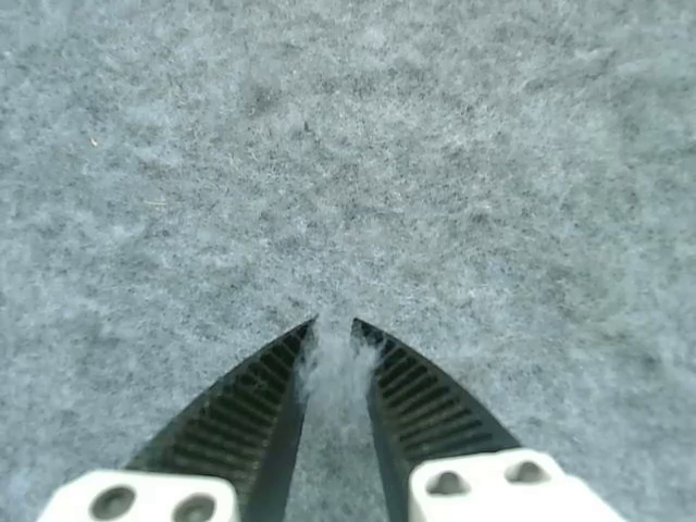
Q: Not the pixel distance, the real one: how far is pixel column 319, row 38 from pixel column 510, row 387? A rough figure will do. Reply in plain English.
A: I get 0.12 metres.
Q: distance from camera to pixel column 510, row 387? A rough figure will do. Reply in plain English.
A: It's 0.14 metres away.
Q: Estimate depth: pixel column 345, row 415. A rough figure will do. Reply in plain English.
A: Roughly 0.13 metres from the viewpoint.
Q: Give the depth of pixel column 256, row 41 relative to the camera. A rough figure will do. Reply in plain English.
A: Maybe 0.15 metres.
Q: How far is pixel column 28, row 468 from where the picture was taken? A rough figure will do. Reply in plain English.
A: The camera is 0.14 metres from pixel column 28, row 468.
